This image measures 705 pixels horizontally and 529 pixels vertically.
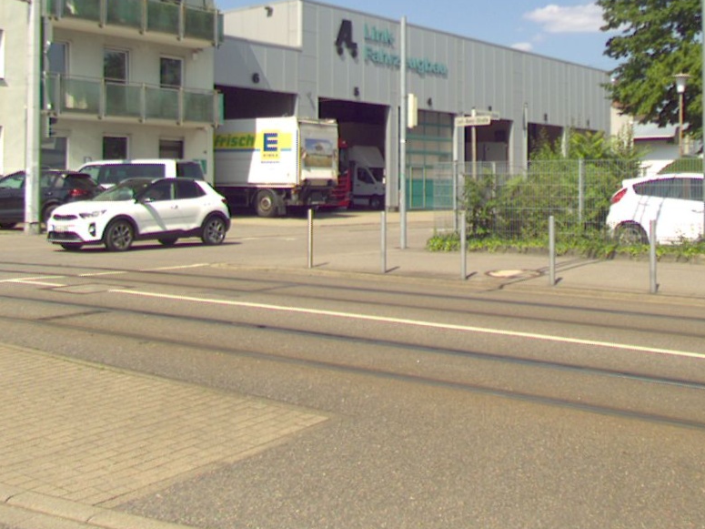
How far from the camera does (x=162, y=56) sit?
1212 inches

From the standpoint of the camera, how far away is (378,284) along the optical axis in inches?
525

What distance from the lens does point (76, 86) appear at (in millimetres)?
27444

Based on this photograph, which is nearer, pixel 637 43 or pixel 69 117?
pixel 69 117

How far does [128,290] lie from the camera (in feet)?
38.8

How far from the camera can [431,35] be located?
42.7 meters

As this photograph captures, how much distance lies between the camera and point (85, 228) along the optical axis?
721 inches

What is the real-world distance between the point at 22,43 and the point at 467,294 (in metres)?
20.0

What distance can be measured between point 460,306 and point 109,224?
397 inches

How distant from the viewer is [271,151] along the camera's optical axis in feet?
109

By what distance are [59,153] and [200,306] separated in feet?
65.4

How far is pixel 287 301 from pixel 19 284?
4245 mm

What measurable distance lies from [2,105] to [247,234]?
8020mm

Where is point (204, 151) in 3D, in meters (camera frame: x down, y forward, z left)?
(-3.92, 32.37, 5.28)

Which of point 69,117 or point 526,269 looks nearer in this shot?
point 526,269

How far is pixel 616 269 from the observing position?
1362 centimetres

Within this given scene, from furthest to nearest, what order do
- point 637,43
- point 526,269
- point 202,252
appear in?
point 637,43 > point 202,252 > point 526,269

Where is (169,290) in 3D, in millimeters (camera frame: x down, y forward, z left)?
(324, 12205, 2404)

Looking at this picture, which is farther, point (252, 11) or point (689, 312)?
point (252, 11)

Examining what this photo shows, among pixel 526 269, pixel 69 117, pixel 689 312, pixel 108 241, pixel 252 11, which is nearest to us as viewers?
pixel 689 312

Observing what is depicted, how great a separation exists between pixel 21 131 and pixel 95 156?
261 centimetres

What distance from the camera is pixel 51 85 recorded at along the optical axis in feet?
86.7

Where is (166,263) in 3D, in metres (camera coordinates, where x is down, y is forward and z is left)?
(-0.04, 16.67, 3.35)
